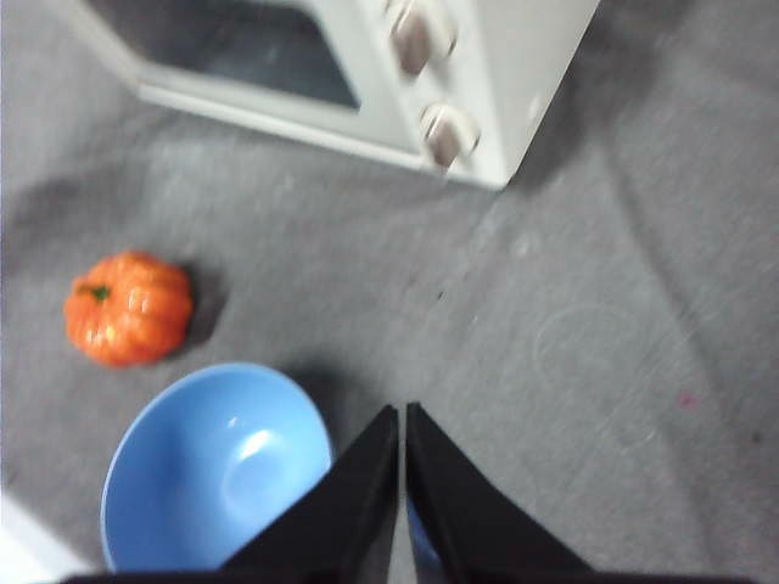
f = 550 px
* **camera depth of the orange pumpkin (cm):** 37
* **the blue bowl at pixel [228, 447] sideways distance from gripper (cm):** left: 11
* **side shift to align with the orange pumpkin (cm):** left: 18
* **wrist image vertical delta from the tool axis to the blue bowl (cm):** down: 15
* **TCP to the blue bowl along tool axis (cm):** 19
